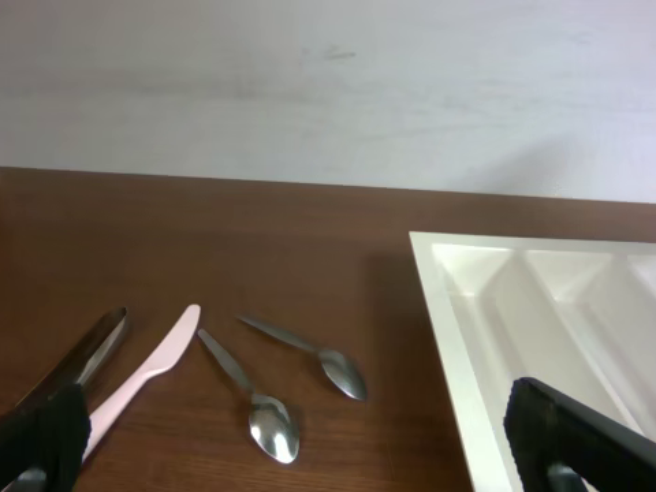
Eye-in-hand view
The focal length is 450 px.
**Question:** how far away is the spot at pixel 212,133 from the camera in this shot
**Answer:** Maybe 0.596 m.

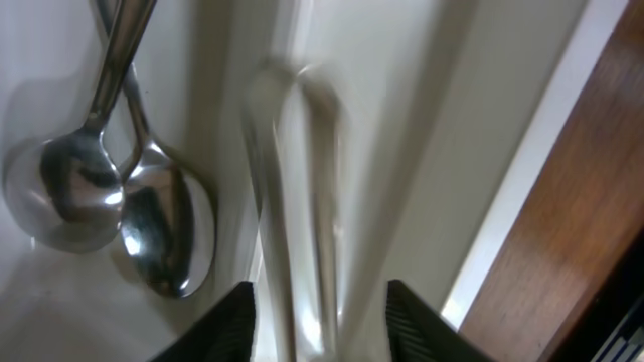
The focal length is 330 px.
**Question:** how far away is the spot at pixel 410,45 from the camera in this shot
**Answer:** Maybe 0.149 m.

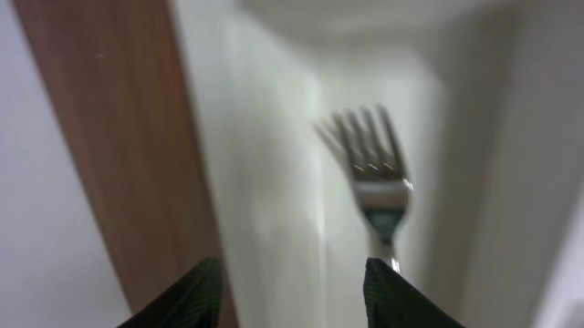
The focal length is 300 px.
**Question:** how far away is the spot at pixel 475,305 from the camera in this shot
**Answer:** Maybe 0.141 m.

